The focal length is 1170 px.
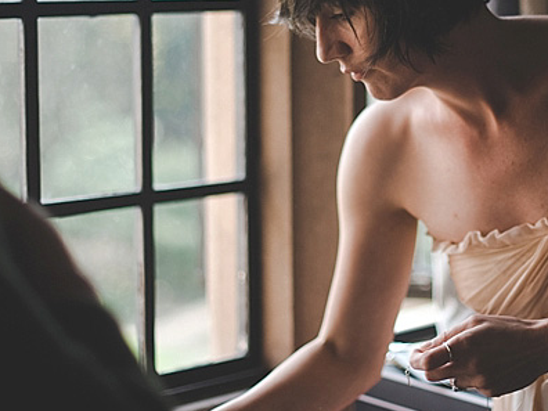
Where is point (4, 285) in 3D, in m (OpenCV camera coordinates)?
(-0.15, 0.04, 0.67)

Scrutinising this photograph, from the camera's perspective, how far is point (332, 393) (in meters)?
1.68

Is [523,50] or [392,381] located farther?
[392,381]

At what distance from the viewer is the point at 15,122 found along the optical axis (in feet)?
6.30

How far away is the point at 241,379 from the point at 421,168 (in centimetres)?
72

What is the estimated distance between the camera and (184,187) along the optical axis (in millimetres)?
2124

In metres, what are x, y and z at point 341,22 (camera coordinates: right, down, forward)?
(0.08, -0.23, 1.44)

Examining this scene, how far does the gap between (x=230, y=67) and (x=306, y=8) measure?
29.3 inches

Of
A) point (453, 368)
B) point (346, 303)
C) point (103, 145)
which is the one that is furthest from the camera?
point (103, 145)

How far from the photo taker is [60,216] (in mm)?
1978

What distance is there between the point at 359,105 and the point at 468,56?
2.24 feet

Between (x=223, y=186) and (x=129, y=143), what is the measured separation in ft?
0.67

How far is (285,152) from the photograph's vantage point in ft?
7.07

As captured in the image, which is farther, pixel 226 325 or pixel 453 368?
pixel 226 325

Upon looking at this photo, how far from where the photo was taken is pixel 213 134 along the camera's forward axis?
2188 millimetres

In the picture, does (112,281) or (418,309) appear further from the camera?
(418,309)

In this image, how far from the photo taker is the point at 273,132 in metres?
2.18

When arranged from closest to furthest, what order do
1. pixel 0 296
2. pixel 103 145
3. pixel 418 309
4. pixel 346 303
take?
pixel 0 296 → pixel 346 303 → pixel 103 145 → pixel 418 309

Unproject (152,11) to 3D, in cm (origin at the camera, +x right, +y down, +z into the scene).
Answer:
(-21, -33, 203)

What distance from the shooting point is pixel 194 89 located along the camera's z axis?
7.03 ft

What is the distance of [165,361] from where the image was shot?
84.7 inches

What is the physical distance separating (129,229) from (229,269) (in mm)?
240

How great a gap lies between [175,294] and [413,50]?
0.87 meters
